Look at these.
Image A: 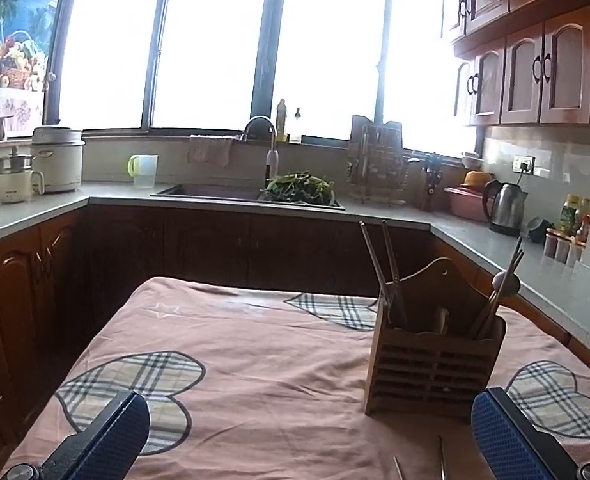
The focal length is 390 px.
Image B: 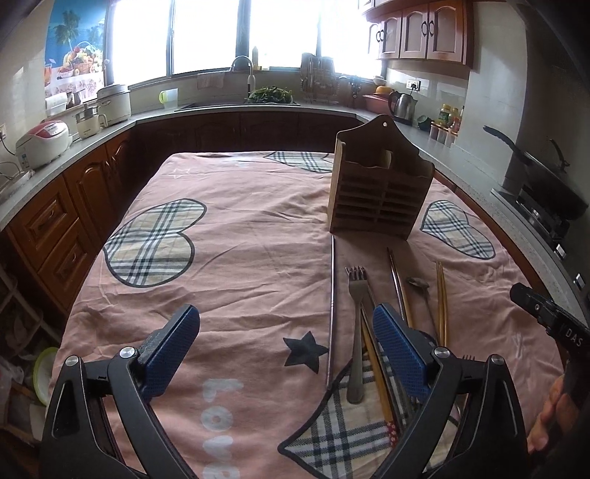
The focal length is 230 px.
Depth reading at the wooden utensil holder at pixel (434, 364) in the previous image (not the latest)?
1.3 feet, roughly.
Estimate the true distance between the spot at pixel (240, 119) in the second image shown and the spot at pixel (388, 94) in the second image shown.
3.7 feet
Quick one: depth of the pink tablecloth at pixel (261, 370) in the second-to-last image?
Its depth is about 1.6 feet.
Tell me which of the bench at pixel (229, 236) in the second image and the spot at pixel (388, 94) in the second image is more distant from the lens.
That's the spot at pixel (388, 94) in the second image.
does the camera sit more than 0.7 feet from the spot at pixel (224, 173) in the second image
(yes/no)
Yes.
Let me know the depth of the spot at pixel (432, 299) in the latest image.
About 0.8 feet from the camera.
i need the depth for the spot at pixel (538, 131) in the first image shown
It's about 5.2 feet away.
